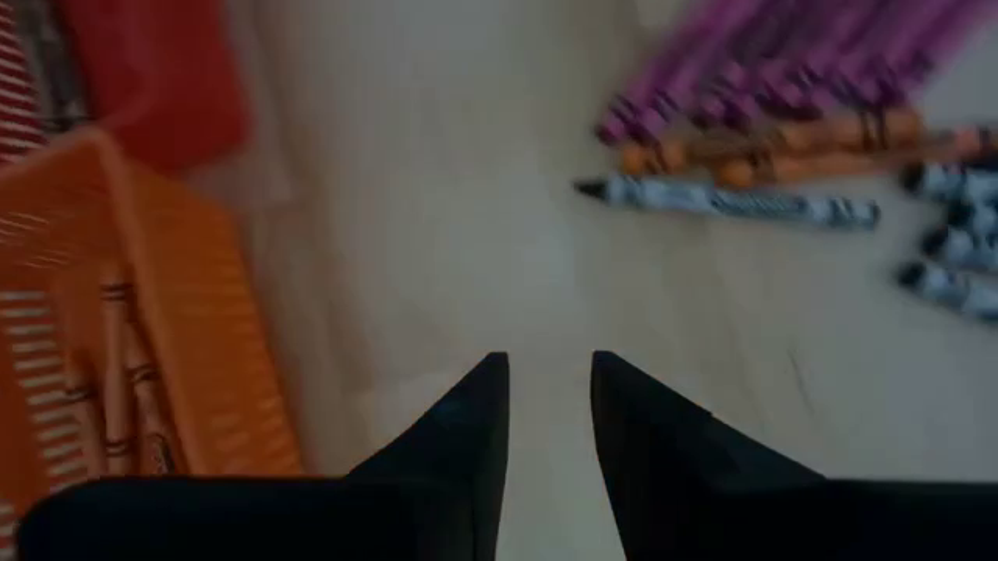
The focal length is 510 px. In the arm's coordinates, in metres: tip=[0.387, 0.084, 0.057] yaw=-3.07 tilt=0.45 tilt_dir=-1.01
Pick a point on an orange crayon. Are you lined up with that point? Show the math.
Orange crayon: at (119, 444)
Where the gripper would land: (575, 345)
Offset right in the image ≈ -0.175 m
Offset up in the image ≈ -0.043 m
Image right, in the arm's axes = (cos(yaw), sin(yaw)) = (cos(-3.07), sin(-3.07)) = (-0.997, -0.072)
Image up, in the arm's axes = (-sin(yaw), cos(yaw)) = (0.072, -0.997)
Move = offset right × image right + offset up × image up = -0.175 × (-0.997, -0.072) + (-0.043) × (0.072, -0.997) = (0.171, 0.055) m
Goal = tip + move = (0.387, 0.084) + (0.171, 0.055) = (0.558, 0.139) m
Distance to move = √(0.171² + 0.055²) = 0.180 m
Lined up (within 0.02 m)? 0.180 ≥ 0.02, so no
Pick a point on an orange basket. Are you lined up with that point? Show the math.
Orange basket: at (91, 209)
Where the gripper would land: (575, 345)
Offset right in the image ≈ -0.161 m
Offset up in the image ≈ 0.045 m
Image right, in the arm's axes = (cos(yaw), sin(yaw)) = (cos(-3.07), sin(-3.07)) = (-0.997, -0.072)
Image up, in the arm's axes = (-sin(yaw), cos(yaw)) = (0.072, -0.997)
Move = offset right × image right + offset up × image up = -0.161 × (-0.997, -0.072) + 0.045 × (0.072, -0.997) = (0.164, -0.033) m
Goal = tip + move = (0.387, 0.084) + (0.164, -0.033) = (0.551, 0.051) m
Distance to move = √(0.164² + (-0.033)²) = 0.167 m
Lined up (within 0.02 m)? 0.167 ≥ 0.02, so no
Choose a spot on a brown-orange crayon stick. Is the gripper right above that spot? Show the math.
Brown-orange crayon stick: at (864, 133)
Where the gripper would land: (575, 345)
Offset right in the image ≈ 0.085 m
Offset up in the image ≈ 0.064 m
Image right, in the arm's axes = (cos(yaw), sin(yaw)) = (cos(-3.07), sin(-3.07)) = (-0.997, -0.072)
Image up, in the arm's axes = (-sin(yaw), cos(yaw)) = (0.072, -0.997)
Move = offset right × image right + offset up × image up = 0.085 × (-0.997, -0.072) + 0.064 × (0.072, -0.997) = (-0.080, -0.070) m
Goal = tip + move = (0.387, 0.084) + (-0.080, -0.070) = (0.307, 0.014) m
Distance to move = √((-0.080)² + (-0.070)²) = 0.106 m
Lined up (within 0.02 m)? 0.106 ≥ 0.02, so no
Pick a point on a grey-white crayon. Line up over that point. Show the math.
Grey-white crayon: at (649, 194)
Where the gripper would land: (575, 345)
Offset right in the image ≈ 0.024 m
Offset up in the image ≈ 0.049 m
Image right, in the arm's axes = (cos(yaw), sin(yaw)) = (cos(-3.07), sin(-3.07)) = (-0.997, -0.072)
Image up, in the arm's axes = (-sin(yaw), cos(yaw)) = (0.072, -0.997)
Move = offset right × image right + offset up × image up = 0.024 × (-0.997, -0.072) + 0.049 × (0.072, -0.997) = (-0.020, -0.051) m
Goal = tip + move = (0.387, 0.084) + (-0.020, -0.051) = (0.367, 0.033) m
Distance to move = √((-0.020)² + (-0.051)²) = 0.055 m
Lined up to begin with (within 0.02 m)? 0.055 ≥ 0.02, so no
